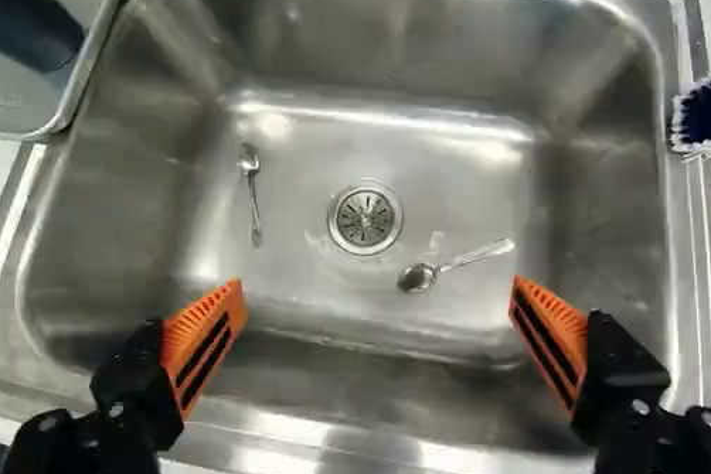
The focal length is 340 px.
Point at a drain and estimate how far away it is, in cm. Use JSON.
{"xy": [366, 212], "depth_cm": 49.0}
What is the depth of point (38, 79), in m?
0.333
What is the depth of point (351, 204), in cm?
49.4
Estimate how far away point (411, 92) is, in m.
0.496
